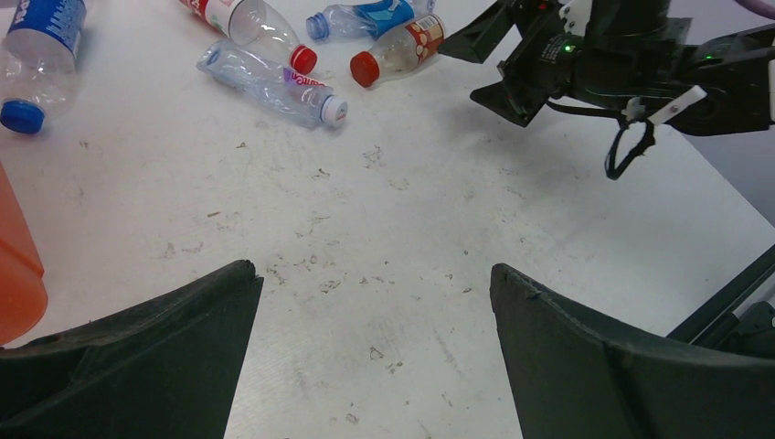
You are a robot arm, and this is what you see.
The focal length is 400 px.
If the red cap @ (364,68) were pushed toward the right edge of the photo, would it get horizontally farther from the blue cap @ (23,114)? yes
Suppose the frame were flipped horizontally; would the red cap @ (364,68) then be leftward of the blue cap @ (23,114)? yes
